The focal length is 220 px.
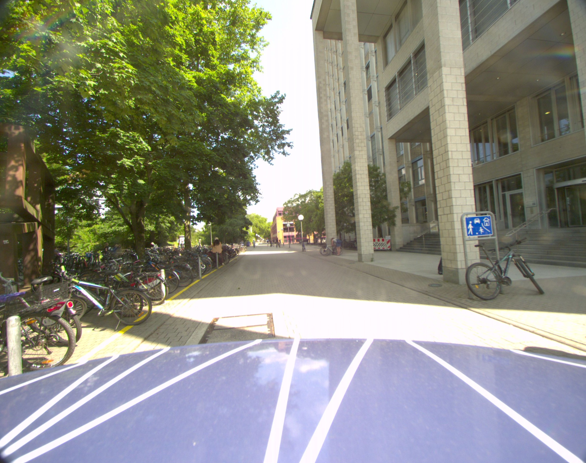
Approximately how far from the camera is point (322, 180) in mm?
16622

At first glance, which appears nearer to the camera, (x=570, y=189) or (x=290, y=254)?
(x=570, y=189)

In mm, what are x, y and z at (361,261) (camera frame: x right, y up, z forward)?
(3427, -1498, 10693)

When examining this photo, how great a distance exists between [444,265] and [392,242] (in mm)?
12123

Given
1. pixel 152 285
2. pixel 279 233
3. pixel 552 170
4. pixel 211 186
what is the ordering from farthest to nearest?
1. pixel 279 233
2. pixel 552 170
3. pixel 211 186
4. pixel 152 285

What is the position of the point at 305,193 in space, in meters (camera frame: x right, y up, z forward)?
(3.35, 9.55, 54.55)

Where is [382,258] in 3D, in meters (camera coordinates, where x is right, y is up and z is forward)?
(5.36, -1.65, 12.84)

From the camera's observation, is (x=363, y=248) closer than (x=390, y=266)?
No

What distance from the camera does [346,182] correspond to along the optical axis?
20.2 metres

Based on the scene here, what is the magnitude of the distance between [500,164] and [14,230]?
2254 cm

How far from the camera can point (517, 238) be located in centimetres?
1017

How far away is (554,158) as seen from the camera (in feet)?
36.7

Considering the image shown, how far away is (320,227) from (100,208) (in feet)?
72.4

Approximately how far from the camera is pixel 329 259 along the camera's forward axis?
14.0 meters

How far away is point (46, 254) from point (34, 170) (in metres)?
3.39

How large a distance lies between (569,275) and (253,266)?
12.5 meters

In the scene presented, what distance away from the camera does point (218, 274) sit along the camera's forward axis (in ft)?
32.7

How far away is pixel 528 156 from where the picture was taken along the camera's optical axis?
12.3m

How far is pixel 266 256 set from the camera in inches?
805

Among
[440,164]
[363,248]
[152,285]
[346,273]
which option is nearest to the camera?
[152,285]

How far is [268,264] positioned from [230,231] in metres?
31.5

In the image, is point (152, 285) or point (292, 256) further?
point (292, 256)

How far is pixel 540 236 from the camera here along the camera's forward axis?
9587 mm
